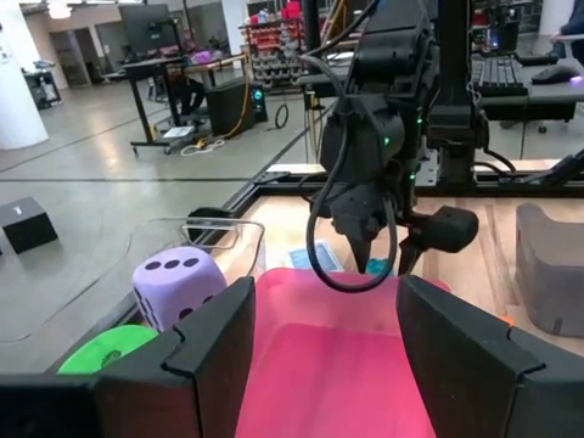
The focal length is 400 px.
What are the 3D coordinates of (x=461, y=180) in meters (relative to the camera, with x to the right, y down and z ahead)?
(0.282, -0.064, 0.654)

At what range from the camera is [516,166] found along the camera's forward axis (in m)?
0.730

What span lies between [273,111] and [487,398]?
5405 mm

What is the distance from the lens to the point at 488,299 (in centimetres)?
42.8

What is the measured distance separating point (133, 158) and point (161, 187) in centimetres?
119.2

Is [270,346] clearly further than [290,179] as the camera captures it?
No

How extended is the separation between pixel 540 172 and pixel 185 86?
15.972 feet

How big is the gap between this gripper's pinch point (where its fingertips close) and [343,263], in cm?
42.7

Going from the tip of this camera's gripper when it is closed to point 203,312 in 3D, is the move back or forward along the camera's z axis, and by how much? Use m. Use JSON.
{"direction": "back", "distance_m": 0.028}

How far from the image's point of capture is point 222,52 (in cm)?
526.5

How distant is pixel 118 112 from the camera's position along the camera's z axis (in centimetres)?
603.9

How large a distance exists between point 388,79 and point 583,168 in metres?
0.415

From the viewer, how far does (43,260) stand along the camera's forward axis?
8.440ft

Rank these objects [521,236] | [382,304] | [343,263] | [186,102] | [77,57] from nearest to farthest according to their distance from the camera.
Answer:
1. [382,304]
2. [521,236]
3. [343,263]
4. [186,102]
5. [77,57]

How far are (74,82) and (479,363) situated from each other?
24.390 feet

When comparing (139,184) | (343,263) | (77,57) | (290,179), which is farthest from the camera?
(77,57)

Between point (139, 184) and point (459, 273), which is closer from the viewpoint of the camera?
point (459, 273)

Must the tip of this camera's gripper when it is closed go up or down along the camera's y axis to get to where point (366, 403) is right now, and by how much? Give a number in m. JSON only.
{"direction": "down", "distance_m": 0.137}

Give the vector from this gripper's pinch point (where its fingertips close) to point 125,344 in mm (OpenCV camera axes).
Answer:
(-146, 83, 210)

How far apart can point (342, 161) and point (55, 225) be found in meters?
3.289

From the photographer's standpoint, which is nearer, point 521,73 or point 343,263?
point 343,263

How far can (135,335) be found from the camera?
328mm

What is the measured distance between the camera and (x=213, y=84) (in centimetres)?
504.0

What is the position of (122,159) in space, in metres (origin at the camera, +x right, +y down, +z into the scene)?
(-1.895, -0.658, 4.384)

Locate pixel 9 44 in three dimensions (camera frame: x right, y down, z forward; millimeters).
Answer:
(-3443, -2124, 4760)

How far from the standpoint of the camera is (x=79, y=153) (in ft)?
16.029

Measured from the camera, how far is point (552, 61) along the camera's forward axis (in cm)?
125.2
